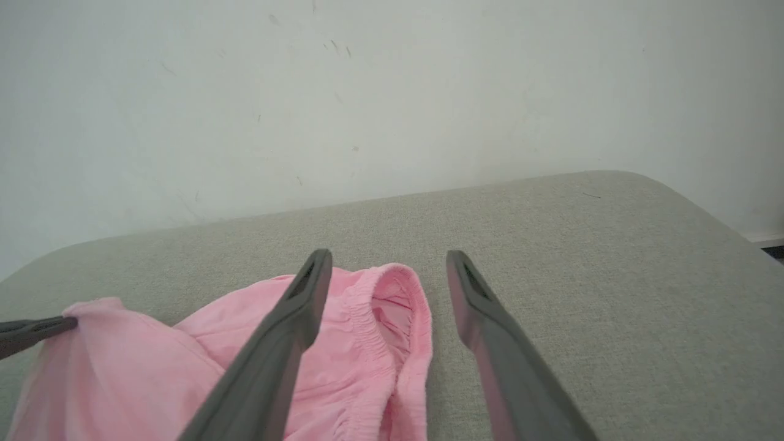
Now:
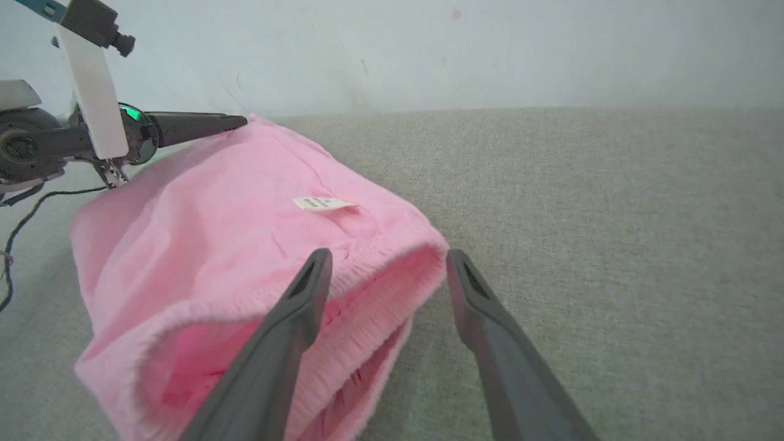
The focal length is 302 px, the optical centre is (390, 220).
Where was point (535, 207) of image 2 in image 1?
[407, 237]
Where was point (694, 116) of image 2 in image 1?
[483, 188]
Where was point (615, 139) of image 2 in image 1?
[445, 203]
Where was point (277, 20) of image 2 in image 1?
[236, 155]
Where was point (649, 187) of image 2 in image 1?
[458, 220]
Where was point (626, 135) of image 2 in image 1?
[450, 200]
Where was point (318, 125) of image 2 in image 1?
[275, 218]
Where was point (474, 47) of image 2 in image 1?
[371, 164]
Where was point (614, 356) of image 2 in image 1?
[441, 282]
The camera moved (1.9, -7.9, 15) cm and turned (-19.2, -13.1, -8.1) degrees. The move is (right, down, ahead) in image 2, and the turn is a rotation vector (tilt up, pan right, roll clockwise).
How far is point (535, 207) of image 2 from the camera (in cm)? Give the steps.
Match in image 1: (407, 237)
Lens distortion: small
Corrected for the turn = (407, 237) rotated by (19.2, 13.1, 8.1) degrees = (486, 140)
Shift in y = 140 - 207 = -67 px
Pixels from centre = 140 - 220 = -80 px
Depth = (focal length * move down - pixels from centre * move ahead) / shift = (302 * (-7.9) - (-80) * 15) / (-67) = (-2385.8 - (-1200)) / (-67) = -1185.8 / (-67) = 17.7 cm
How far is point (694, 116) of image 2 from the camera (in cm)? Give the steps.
Match in image 1: (483, 188)
Lens distortion: too large to triangulate
Estimated depth: about 21.1 cm
